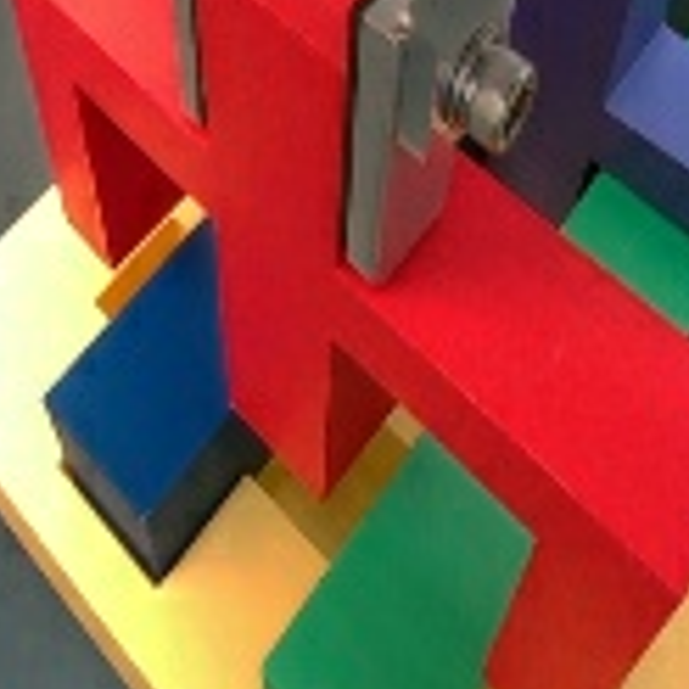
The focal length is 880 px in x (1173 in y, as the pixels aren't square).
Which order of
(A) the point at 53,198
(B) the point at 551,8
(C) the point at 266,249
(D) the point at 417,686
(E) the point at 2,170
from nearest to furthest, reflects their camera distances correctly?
(C) the point at 266,249, (D) the point at 417,686, (B) the point at 551,8, (A) the point at 53,198, (E) the point at 2,170

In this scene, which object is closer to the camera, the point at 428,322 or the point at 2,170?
the point at 428,322

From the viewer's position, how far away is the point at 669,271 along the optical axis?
0.753 feet

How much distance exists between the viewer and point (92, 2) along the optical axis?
6.71 inches

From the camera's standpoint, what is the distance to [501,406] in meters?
0.14

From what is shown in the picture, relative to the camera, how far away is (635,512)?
0.429 ft

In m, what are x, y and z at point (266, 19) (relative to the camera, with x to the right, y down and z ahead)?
(-0.011, -0.035, 0.126)

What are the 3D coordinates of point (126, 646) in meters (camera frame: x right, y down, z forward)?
(-0.054, 0.056, 0.212)

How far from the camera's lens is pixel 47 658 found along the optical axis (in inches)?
10.37

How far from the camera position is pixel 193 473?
20.7 centimetres

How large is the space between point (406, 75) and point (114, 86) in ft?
0.25

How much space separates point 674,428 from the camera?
0.14 meters

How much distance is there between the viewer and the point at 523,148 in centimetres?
26.2

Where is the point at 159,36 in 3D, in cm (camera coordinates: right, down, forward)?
(-3.6, -4.5, 16.7)

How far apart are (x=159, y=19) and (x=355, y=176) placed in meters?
0.06

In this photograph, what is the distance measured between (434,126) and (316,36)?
0.064 ft

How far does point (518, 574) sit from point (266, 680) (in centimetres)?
5.7

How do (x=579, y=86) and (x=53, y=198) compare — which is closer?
(x=579, y=86)

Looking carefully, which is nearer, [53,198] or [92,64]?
[92,64]

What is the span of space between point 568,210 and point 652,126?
0.04 meters

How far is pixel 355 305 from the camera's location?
0.483ft

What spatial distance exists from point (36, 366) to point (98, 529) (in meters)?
0.04

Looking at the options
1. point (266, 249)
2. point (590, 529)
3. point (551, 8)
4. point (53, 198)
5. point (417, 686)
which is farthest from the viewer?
point (53, 198)
